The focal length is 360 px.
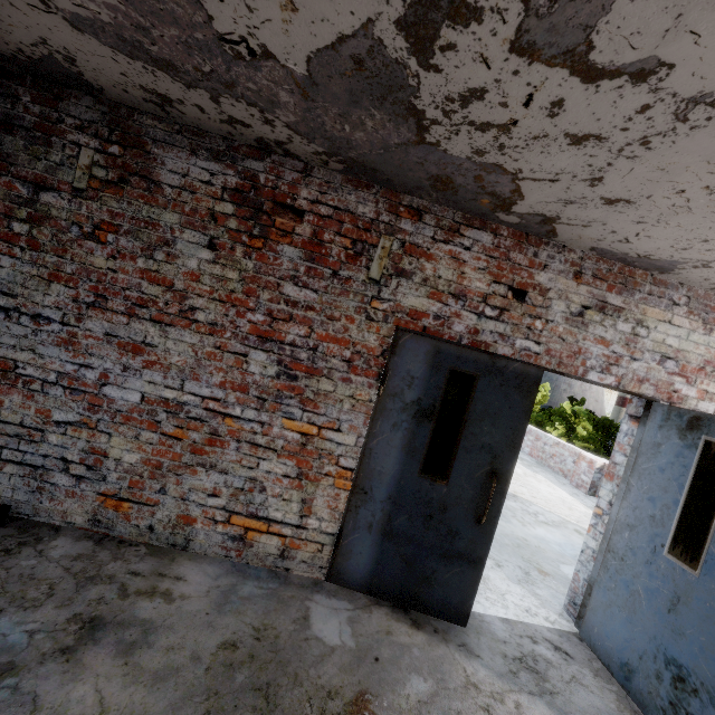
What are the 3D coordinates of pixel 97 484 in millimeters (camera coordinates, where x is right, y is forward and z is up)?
(-2022, 2783, -987)

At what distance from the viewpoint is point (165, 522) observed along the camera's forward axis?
285cm

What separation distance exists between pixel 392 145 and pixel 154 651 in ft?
10.7

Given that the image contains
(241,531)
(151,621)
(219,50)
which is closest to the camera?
(219,50)

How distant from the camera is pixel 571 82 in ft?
4.58

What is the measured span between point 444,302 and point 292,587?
2.56m

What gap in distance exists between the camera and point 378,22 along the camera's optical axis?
4.50 ft

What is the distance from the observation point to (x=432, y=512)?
9.45 ft

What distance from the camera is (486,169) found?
84.7 inches

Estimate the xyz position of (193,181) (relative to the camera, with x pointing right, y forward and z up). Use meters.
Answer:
(-1.22, 2.67, 1.32)

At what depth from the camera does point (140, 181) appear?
2643 mm

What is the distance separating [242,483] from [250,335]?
3.89 feet

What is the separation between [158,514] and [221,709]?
145 centimetres

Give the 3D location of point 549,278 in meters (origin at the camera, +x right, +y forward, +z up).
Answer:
(1.58, 2.94, 0.65)

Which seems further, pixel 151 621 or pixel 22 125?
pixel 22 125

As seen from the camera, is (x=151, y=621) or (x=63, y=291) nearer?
(x=151, y=621)

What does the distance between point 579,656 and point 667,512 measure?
1.39m

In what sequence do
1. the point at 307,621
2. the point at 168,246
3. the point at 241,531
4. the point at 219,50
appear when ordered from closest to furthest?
the point at 219,50 → the point at 307,621 → the point at 168,246 → the point at 241,531

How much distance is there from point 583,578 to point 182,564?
11.7 ft

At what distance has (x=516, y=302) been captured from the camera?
2.93 m

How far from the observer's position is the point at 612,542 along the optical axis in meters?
3.10

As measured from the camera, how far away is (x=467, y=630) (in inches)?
113

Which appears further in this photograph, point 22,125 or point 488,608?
point 488,608
